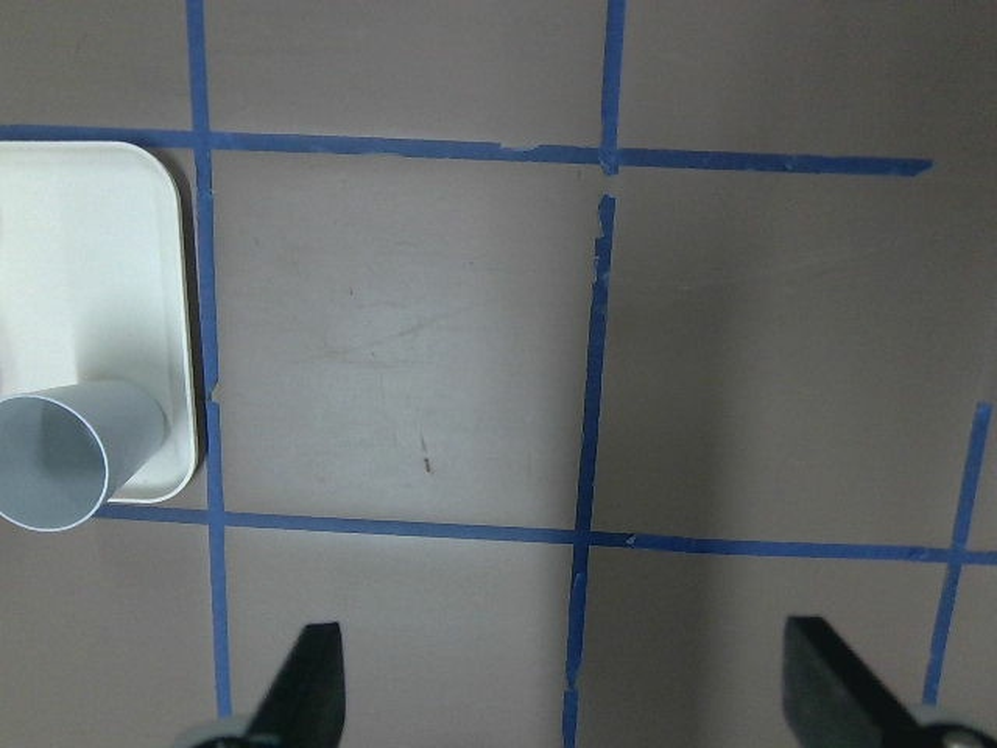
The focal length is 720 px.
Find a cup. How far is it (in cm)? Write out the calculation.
Pixel: (73, 443)
Edge pixels: (83, 384), (83, 521)
Apparent size = 521 - 384 = 137 px
Physical size ~ 7.7 cm
Distance from the camera = focal length * physical size / apparent size = 720 * 7.7 / 137 = 40.5 cm
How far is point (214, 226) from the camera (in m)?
0.435
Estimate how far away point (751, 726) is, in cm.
49.5
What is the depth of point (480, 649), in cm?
48.9
